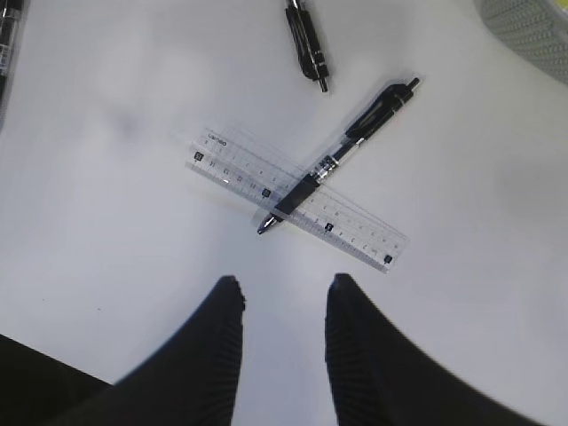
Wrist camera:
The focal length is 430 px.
fingertips to the black pen at (395, 95) - 77 mm to the right, 16 mm up, 182 mm forward.
fingertips to the pen holder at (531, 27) - 132 mm to the right, 59 mm up, 139 mm forward.
the ruler from gripper fingertips - 185 mm.
